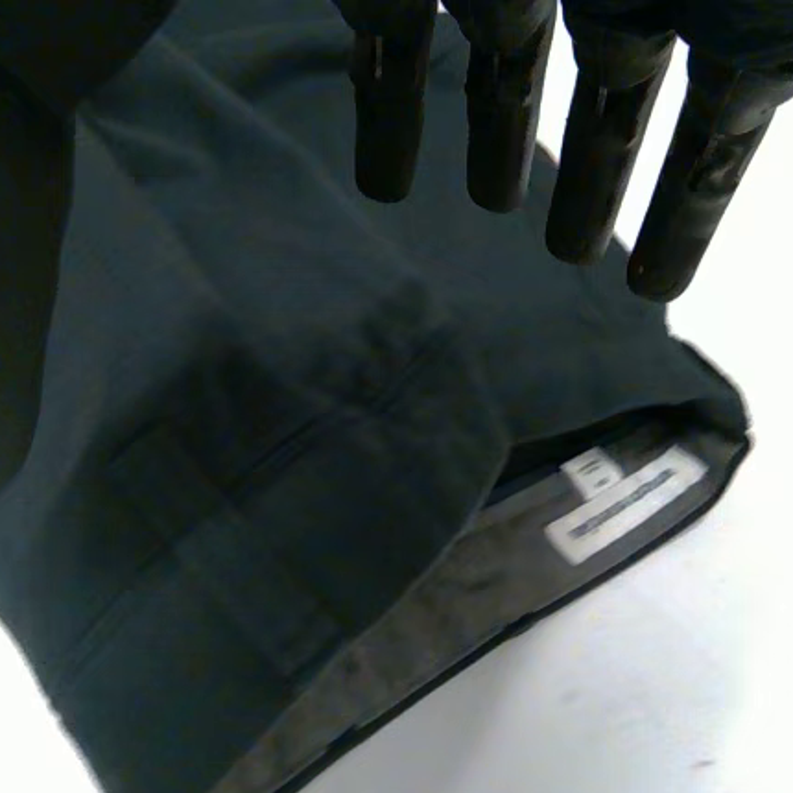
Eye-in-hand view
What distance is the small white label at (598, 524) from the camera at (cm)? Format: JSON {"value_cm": 26}
